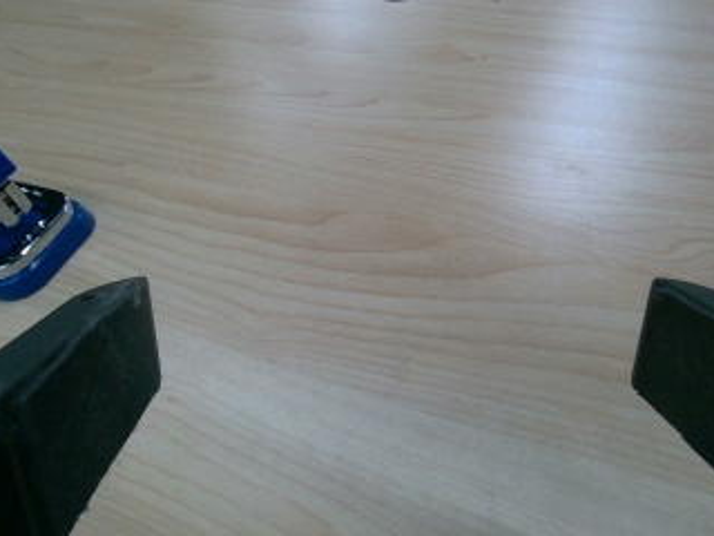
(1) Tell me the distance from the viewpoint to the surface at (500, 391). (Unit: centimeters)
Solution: 17.3cm
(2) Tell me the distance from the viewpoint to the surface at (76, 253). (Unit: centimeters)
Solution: 23.2cm
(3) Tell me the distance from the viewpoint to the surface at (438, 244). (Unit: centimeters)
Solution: 21.9cm
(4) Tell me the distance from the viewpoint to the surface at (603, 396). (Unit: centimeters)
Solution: 17.0cm
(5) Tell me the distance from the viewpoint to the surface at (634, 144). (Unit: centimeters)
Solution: 25.3cm
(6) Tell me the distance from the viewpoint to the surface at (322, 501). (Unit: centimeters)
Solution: 15.4cm
